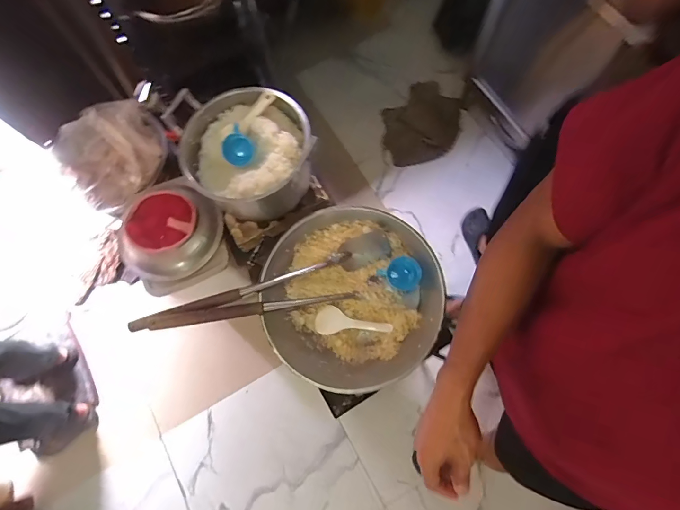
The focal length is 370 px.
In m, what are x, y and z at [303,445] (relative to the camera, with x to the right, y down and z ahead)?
(-0.135, 0.701, 1.345)

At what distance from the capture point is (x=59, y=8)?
1.220 meters

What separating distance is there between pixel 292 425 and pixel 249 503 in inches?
11.40

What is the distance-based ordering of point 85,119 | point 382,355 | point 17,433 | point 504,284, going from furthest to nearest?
point 85,119 → point 17,433 → point 382,355 → point 504,284

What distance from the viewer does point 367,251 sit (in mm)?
906

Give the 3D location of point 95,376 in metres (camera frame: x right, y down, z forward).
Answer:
(-0.981, 0.488, 1.471)

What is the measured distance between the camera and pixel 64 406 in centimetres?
126.5

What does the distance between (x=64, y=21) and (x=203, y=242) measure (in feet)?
3.202

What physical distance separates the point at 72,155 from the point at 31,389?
0.930 metres

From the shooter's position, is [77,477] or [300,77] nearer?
[77,477]

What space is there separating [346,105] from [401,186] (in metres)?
0.813

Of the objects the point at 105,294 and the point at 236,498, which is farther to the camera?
the point at 105,294

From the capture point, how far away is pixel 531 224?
0.411 m

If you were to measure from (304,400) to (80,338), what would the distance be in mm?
971

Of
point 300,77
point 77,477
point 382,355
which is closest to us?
point 382,355

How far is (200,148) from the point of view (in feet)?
3.157

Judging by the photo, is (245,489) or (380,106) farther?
(380,106)

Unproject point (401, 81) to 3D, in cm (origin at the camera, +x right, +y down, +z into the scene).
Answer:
(35.7, -100.2, 211.1)

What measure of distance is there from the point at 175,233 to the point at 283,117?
0.437 metres

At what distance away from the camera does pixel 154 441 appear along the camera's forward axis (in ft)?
4.560

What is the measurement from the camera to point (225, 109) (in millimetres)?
970

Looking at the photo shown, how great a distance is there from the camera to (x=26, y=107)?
4.414 feet

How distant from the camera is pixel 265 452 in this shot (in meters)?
1.333
